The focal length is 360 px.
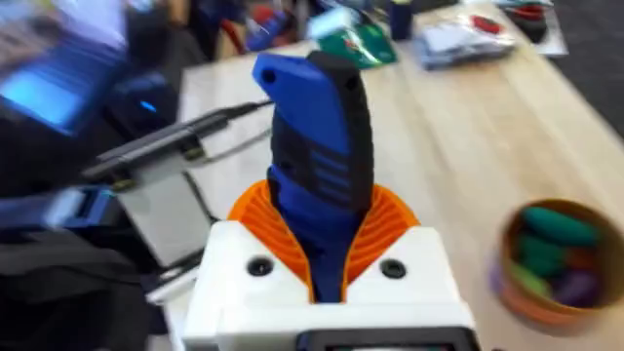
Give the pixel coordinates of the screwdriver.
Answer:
(322,155)

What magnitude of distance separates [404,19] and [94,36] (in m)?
0.913

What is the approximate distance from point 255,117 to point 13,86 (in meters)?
0.822

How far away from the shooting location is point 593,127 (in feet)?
1.974

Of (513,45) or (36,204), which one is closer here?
(36,204)

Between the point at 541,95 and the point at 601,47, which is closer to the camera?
the point at 541,95

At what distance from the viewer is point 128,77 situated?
102.9 cm

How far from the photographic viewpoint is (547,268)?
0.434 m

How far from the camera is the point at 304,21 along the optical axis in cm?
110.1

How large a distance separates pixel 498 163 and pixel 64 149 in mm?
2584

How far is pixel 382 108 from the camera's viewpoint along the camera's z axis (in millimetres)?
703

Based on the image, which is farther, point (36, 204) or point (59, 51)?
point (59, 51)

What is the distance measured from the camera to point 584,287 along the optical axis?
1.344 feet

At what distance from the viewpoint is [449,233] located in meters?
0.533

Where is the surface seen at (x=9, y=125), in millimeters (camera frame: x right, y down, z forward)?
(-2205, -406, 2552)

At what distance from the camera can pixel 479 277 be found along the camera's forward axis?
0.491 metres

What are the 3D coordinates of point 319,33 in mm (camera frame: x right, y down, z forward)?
(9, -383, 917)

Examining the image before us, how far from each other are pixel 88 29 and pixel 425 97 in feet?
3.334
